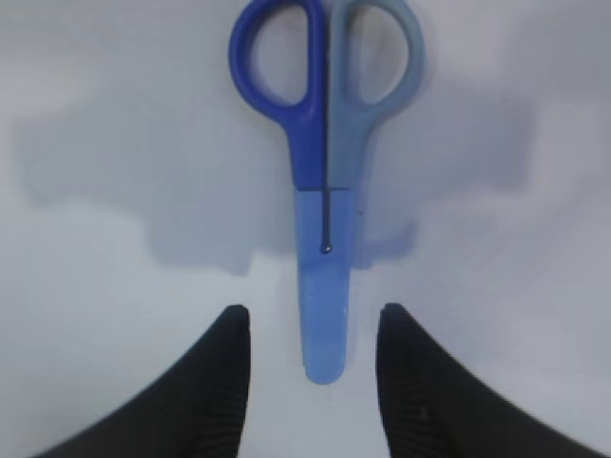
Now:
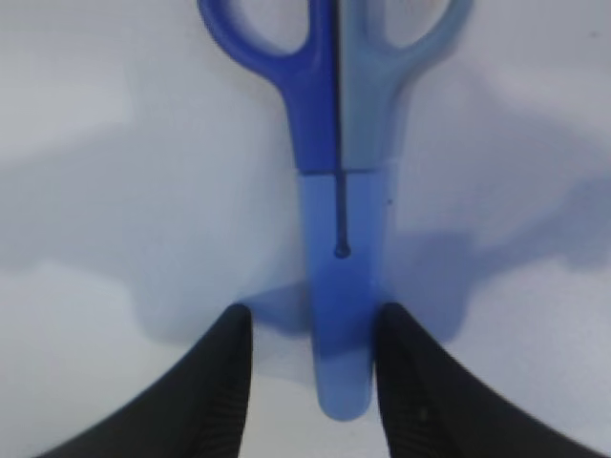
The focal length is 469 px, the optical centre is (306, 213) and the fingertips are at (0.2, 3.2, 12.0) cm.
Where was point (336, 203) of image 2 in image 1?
[322, 210]
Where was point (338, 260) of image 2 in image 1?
[322, 255]
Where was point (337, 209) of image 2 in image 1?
[323, 214]
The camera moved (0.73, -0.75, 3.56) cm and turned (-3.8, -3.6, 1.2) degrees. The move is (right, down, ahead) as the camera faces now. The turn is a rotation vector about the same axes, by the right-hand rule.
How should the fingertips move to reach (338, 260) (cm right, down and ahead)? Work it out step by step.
Match in image 1: (322, 255)
Lens distortion: small
Corrected for the turn = (322, 255) rotated by (3.8, 3.6, -1.2) degrees = (352, 223)
Parallax in y = 223 - 260 = -37 px
Pixels from centre = 223 - 213 = 10 px
Depth = (focal length × move down - pixels from centre × move ahead) / parallax = (469 × (-0.75) - 10 × 3.56) / (-37) = (-351.75 - 35.6) / (-37) = -387.35 / (-37) = 10.5 cm
Right of the camera = (x - centre x) × depth / focal length = (338 - 306) × 10.5 / 469 = 0.7 cm
Down from the camera = (y - centre y) × depth / focal length = (260 - 213) × 10.5 / 469 = 1.1 cm
From the fingertips = (right, down, depth) - fingertips = (0.7, 1.1, 10.5) - (0.2, 3.2, 12.0) = (0.5, -2.1, -1.5) cm
Is that point where the fingertips would close? no
